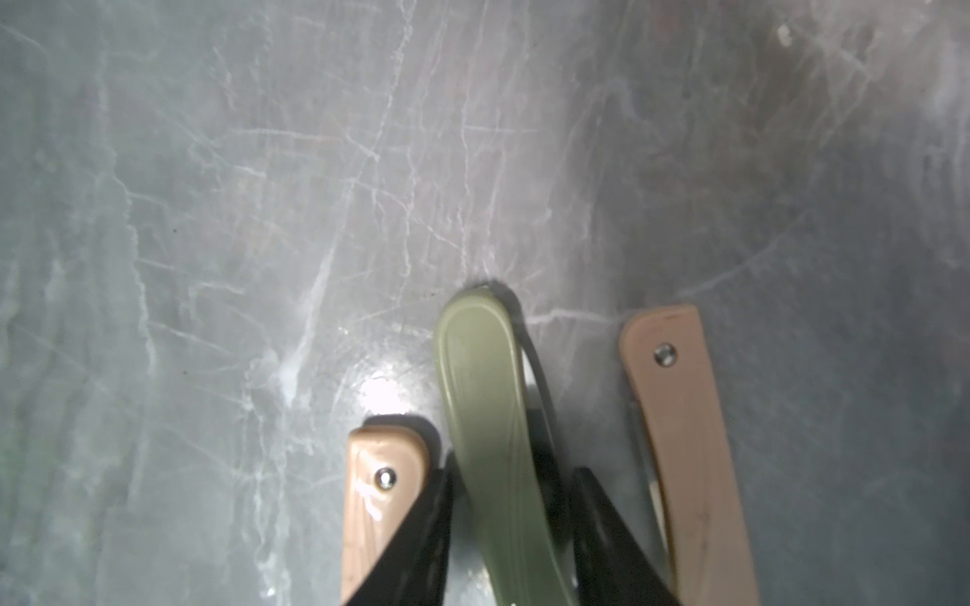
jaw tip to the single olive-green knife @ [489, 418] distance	2.3 centimetres.
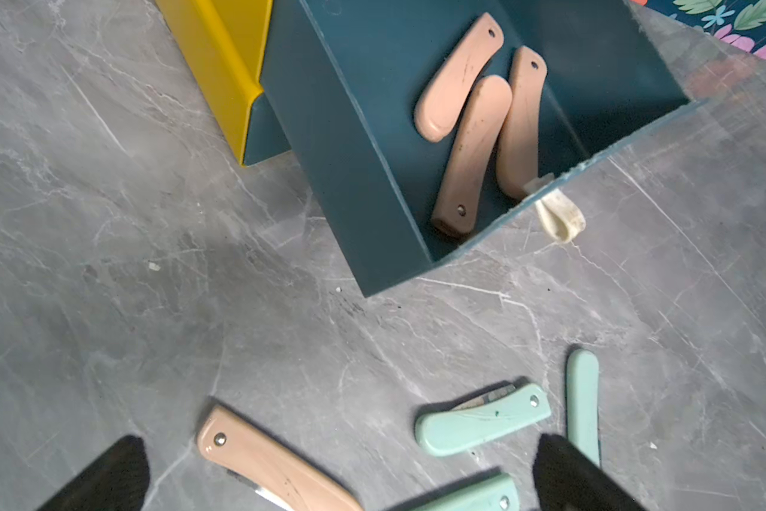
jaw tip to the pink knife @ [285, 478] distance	13.1 centimetres.
